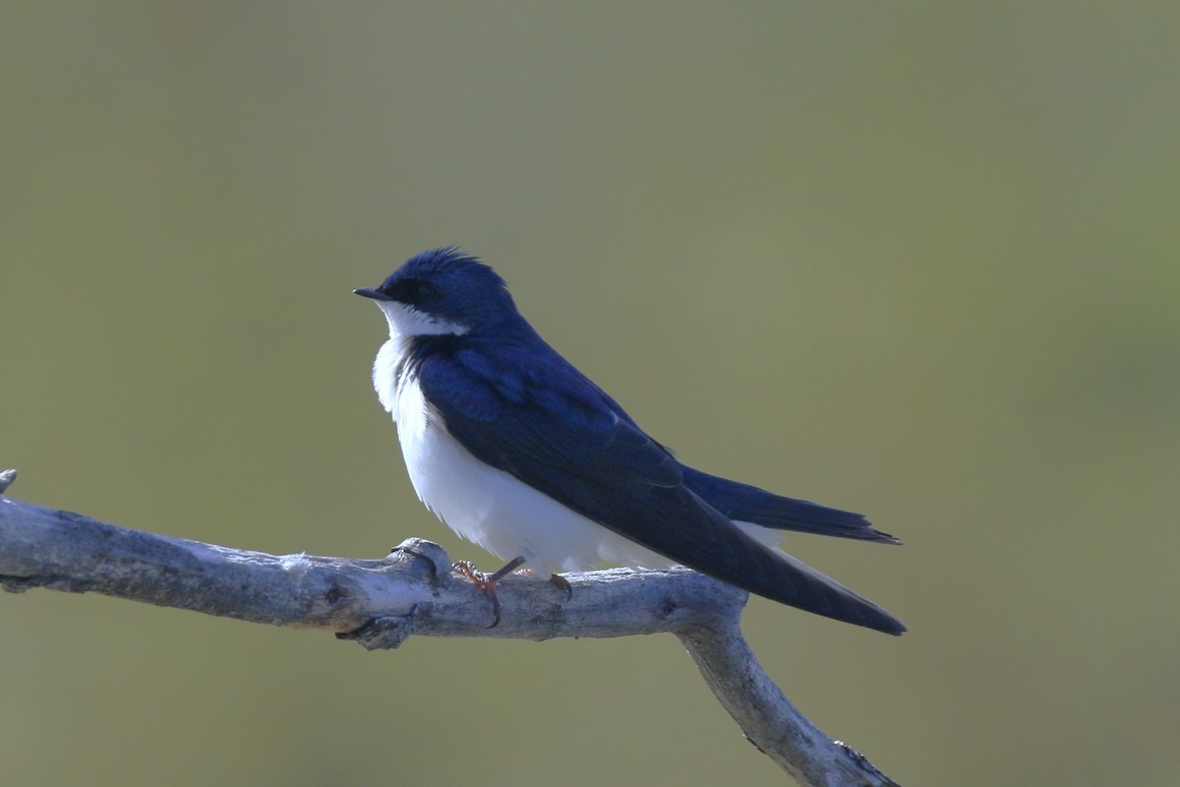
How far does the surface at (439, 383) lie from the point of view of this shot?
38.2cm from the camera.
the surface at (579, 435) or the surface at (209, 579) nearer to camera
The surface at (209, 579).
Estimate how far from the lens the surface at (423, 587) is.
It's roughly 33.6cm from the lens.
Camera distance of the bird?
Approximately 37.4cm.
